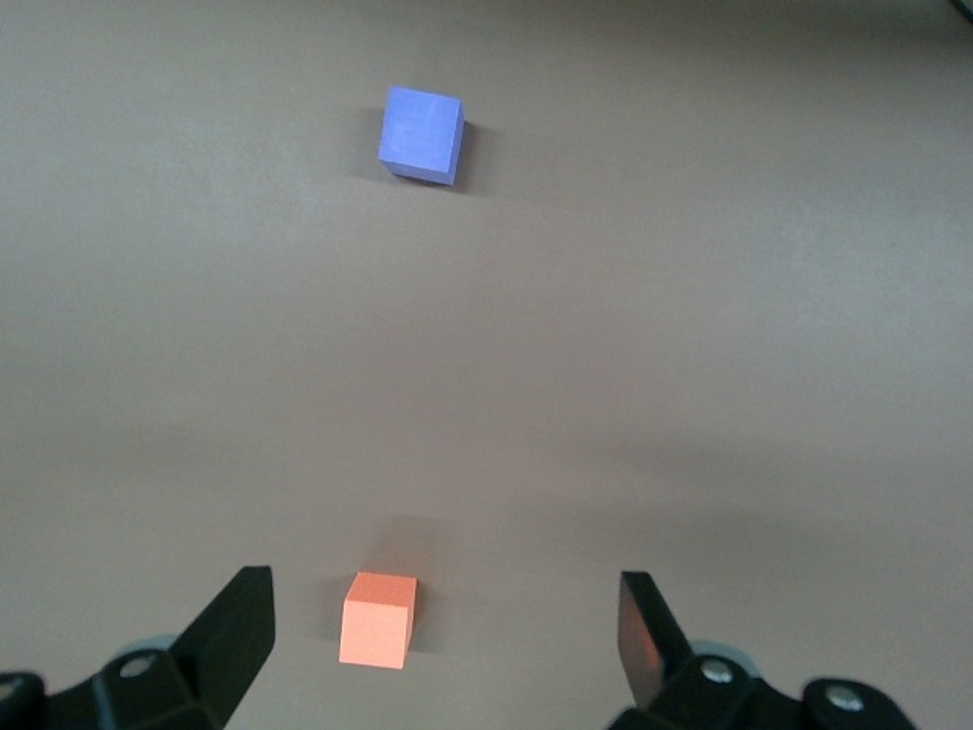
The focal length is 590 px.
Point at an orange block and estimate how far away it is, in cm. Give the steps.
Pixel: (380, 618)
Edges: (343, 616), (412, 624)
Span in pixels = sqrt((412 - 343)**2 + (624 - 616)**2) = 69 px
True span ~ 6.5 cm
Distance from the camera = focal length * true span / span in pixels = 590 * 6.5 / 69 = 55.6 cm
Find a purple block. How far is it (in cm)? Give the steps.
Pixel: (418, 134)
Edges: (414, 178), (429, 93)
Span in pixels = sqrt((429 - 414)**2 + (178 - 93)**2) = 86 px
True span ~ 7.1 cm
Distance from the camera = focal length * true span / span in pixels = 590 * 7.1 / 86 = 48.7 cm
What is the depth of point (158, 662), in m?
0.107
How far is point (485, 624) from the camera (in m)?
0.609
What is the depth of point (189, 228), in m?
0.555
